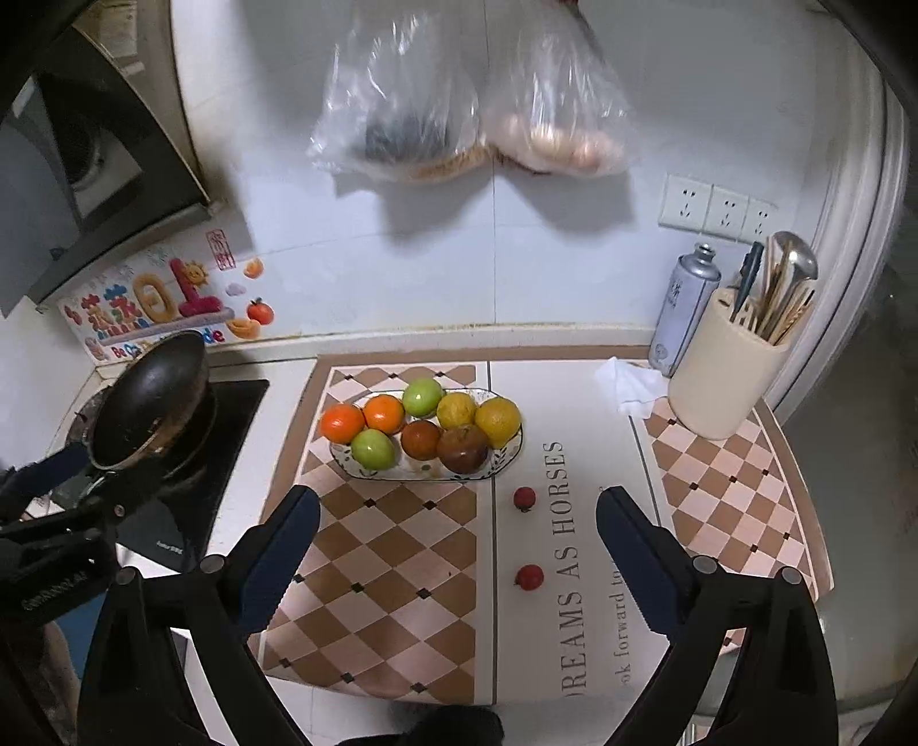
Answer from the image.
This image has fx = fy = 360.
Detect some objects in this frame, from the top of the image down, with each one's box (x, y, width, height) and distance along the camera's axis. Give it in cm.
1. silver spray can: [649, 243, 72, 134], 42.7 cm
2. beige utensil holder: [668, 289, 123, 152], 38.9 cm
3. white cloth: [594, 358, 74, 61], 54.0 cm
4. green apple: [402, 378, 42, 40], 49.4 cm
5. oval fruit plate: [329, 388, 194, 93], 47.5 cm
6. yellow fruit: [437, 392, 39, 37], 48.1 cm
7. orange fruit: [363, 394, 41, 42], 48.8 cm
8. yellow fruit: [475, 397, 47, 52], 45.6 cm
9. orange fruit: [320, 404, 45, 41], 46.1 cm
10. brown round fruit: [400, 420, 41, 41], 45.1 cm
11. brown round fruit: [437, 425, 53, 50], 42.9 cm
12. green apple: [351, 429, 45, 42], 44.8 cm
13. red strawberry: [513, 487, 23, 25], 42.2 cm
14. red strawberry: [515, 565, 29, 26], 35.2 cm

